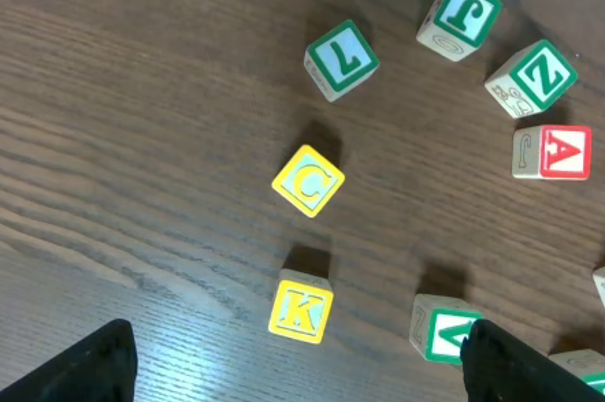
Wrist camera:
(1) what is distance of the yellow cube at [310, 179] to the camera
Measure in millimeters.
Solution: 241 mm
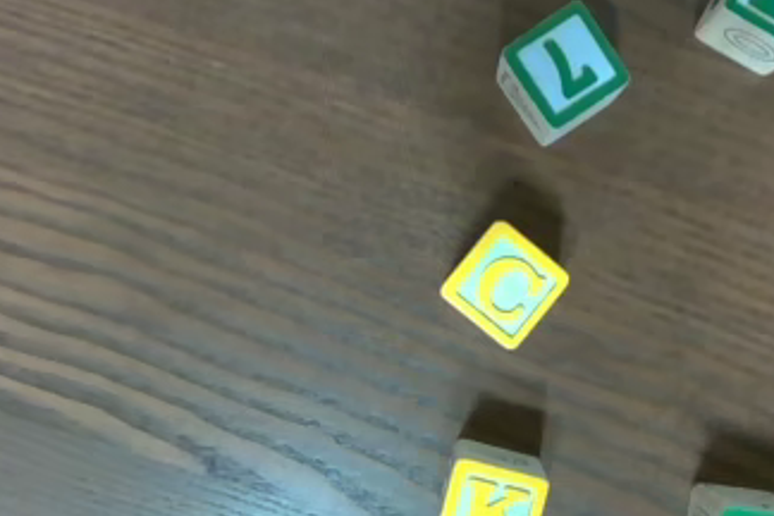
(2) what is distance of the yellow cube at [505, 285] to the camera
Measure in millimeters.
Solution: 240 mm
